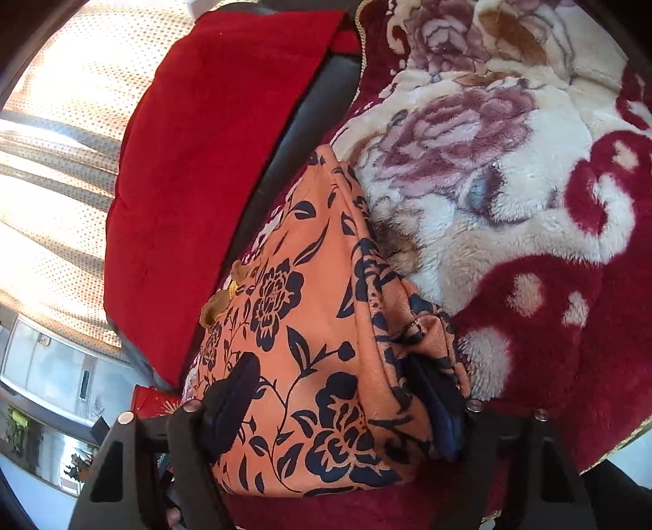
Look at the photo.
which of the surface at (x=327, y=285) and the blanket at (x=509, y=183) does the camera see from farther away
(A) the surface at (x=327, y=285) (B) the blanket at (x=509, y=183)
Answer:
A
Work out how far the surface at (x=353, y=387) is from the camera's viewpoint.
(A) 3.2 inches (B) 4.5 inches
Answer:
B
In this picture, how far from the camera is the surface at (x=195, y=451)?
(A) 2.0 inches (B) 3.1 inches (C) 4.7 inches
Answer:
A
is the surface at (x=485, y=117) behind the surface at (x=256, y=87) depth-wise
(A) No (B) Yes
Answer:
A
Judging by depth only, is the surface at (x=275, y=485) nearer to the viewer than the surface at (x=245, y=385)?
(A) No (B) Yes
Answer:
A
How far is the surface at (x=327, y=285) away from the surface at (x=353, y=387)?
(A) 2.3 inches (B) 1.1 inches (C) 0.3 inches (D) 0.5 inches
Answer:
A
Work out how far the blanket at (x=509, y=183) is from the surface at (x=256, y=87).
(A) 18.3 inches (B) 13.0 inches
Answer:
A
